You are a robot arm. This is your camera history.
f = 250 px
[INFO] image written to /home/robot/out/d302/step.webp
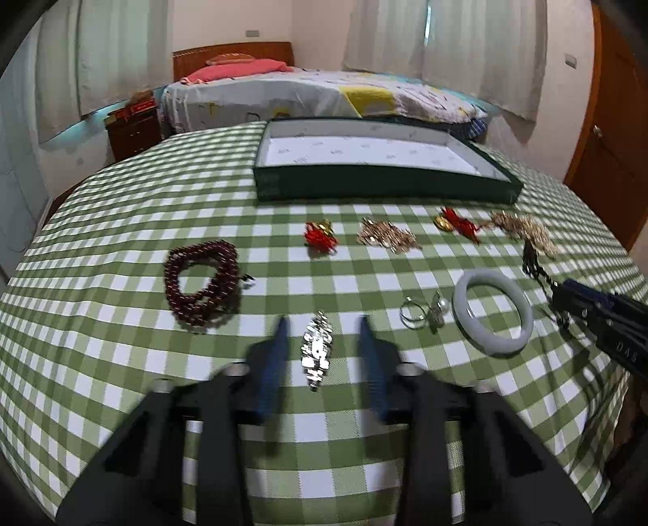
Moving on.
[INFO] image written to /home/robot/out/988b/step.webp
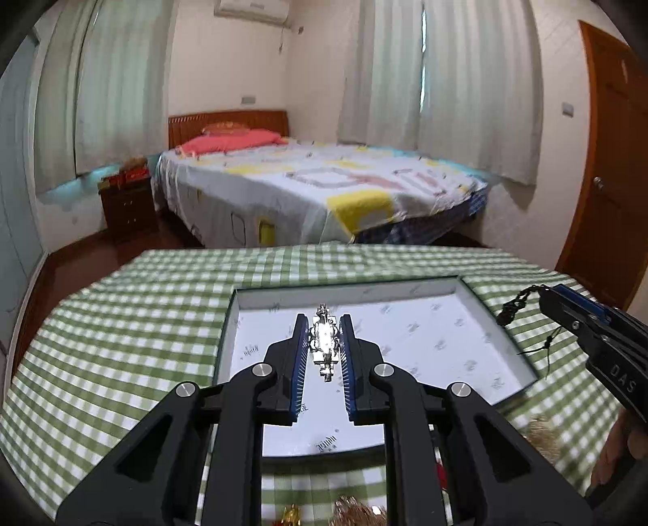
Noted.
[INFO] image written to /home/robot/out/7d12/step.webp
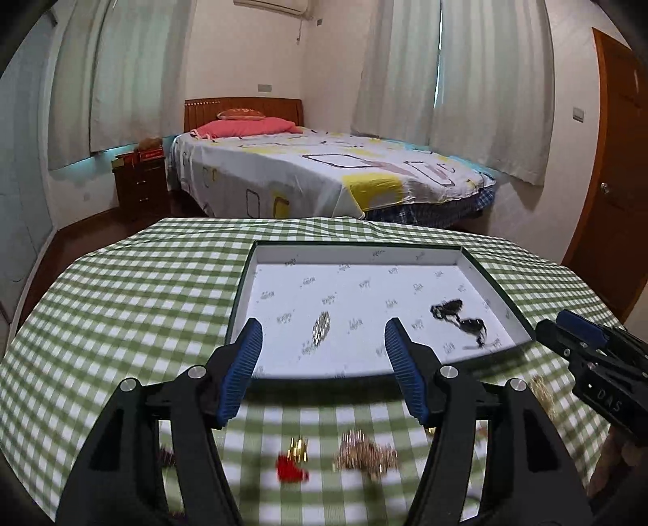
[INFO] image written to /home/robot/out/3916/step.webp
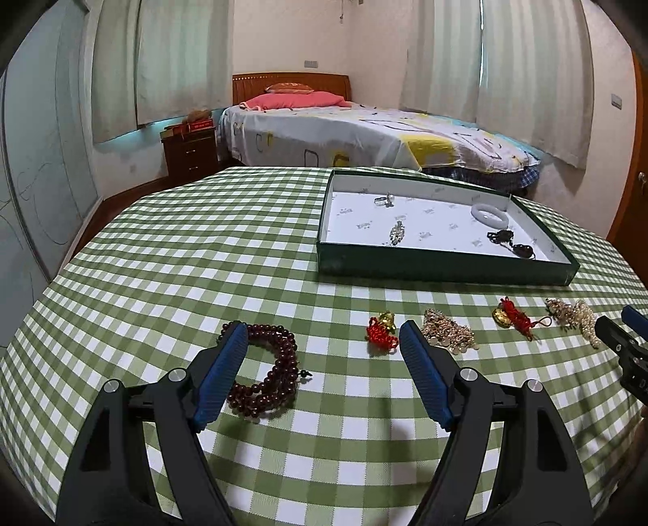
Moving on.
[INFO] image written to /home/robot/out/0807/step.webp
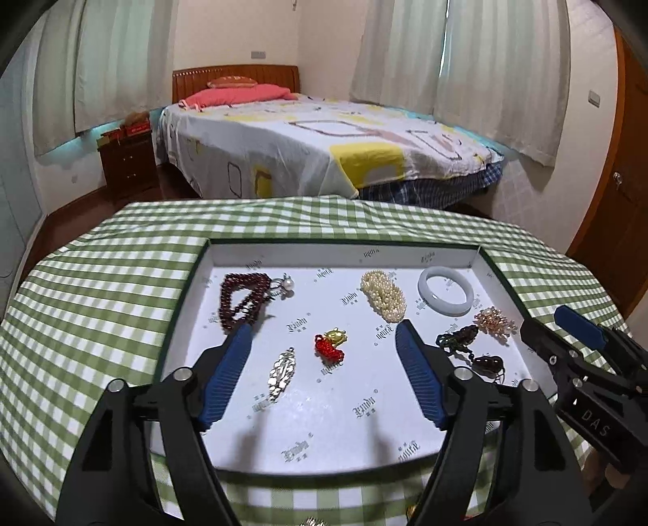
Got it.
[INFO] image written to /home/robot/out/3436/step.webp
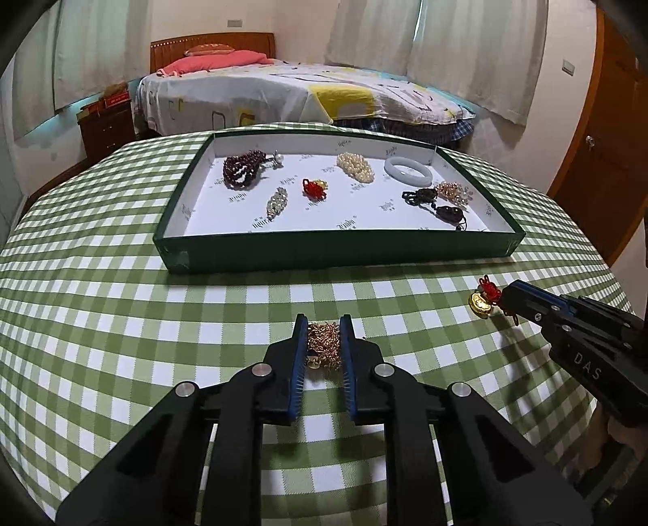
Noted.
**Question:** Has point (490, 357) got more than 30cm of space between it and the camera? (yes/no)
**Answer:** No

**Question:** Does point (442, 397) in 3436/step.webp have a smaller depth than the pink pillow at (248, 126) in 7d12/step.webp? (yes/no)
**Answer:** Yes

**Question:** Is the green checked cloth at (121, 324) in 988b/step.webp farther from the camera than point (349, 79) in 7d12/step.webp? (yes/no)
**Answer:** No

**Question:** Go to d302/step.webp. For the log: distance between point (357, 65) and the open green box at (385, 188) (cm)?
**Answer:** 219.1cm

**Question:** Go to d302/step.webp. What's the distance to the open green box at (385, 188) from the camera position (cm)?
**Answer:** 23.1cm

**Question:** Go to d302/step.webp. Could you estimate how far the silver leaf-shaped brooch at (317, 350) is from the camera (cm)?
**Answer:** 12.4cm

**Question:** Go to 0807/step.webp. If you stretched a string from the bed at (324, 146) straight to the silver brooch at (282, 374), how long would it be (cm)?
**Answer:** 41.1cm

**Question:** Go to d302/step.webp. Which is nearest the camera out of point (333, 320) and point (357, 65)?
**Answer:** Point (333, 320)

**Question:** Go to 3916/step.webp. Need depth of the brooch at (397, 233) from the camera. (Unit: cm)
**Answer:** 27.7cm

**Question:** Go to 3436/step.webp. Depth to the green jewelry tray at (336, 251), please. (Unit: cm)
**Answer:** 16.8cm

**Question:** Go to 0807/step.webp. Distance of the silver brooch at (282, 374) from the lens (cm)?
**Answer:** 17.1cm

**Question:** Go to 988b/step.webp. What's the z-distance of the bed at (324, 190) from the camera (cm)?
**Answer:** 59.3cm

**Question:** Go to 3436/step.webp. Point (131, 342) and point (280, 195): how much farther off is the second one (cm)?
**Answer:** 10.9cm

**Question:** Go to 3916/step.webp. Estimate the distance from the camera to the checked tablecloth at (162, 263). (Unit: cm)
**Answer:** 23.7cm

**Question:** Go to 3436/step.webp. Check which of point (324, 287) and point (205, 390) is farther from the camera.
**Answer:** Point (324, 287)

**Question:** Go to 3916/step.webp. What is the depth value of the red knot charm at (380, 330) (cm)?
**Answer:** 16.6cm

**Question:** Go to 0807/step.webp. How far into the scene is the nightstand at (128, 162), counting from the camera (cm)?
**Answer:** 133.0cm

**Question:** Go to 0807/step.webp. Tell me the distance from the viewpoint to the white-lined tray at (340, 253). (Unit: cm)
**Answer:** 26.5cm

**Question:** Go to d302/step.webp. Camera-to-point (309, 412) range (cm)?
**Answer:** 10.1cm

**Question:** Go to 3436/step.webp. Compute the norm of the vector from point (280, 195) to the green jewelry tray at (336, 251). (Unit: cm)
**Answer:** 9.4cm

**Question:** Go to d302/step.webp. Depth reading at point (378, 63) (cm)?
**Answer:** 152.2cm

